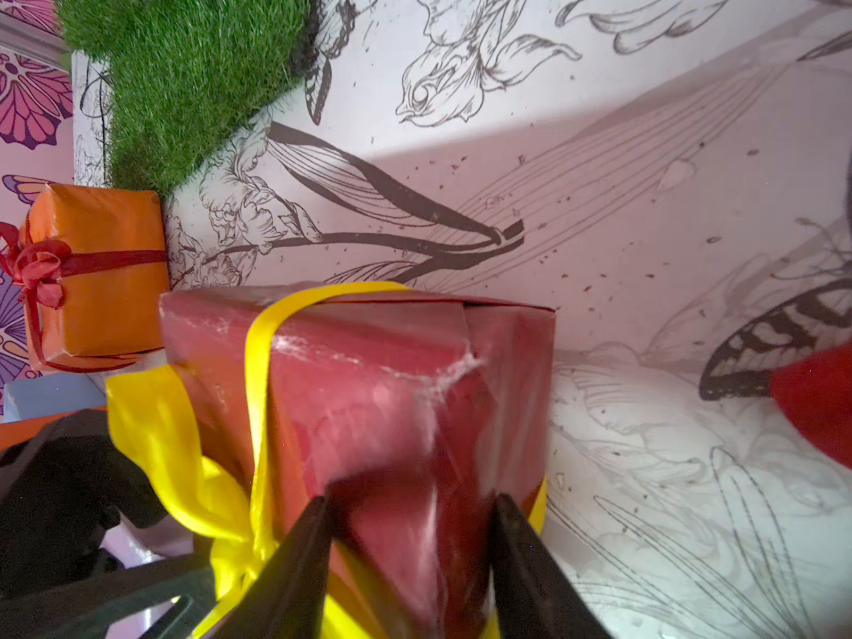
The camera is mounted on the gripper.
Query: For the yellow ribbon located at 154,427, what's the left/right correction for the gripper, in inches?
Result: It comes to 3.3 inches to the left.
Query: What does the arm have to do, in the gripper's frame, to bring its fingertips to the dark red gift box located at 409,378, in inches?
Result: Approximately 0.0 inches to the left, 1.8 inches up and 0.2 inches back.
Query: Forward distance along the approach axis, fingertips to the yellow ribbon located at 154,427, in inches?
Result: Looks like 1.0 inches.
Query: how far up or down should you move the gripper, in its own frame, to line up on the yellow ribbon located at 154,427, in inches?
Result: Offset is 0.2 inches up.
